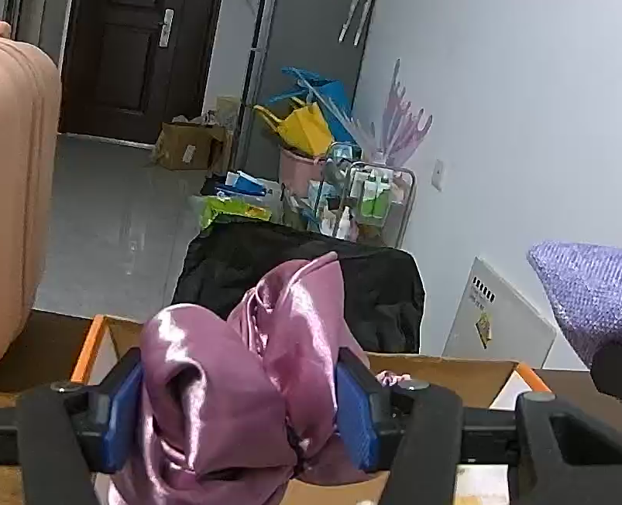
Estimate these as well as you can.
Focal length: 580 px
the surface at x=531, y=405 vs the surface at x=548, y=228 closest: the surface at x=531, y=405
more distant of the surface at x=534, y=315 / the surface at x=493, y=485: the surface at x=534, y=315
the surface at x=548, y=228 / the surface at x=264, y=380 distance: 1.2 m
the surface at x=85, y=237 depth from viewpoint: 2.6 m
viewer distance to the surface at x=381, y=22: 2.6 m
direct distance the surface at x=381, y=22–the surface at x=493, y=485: 2.6 m
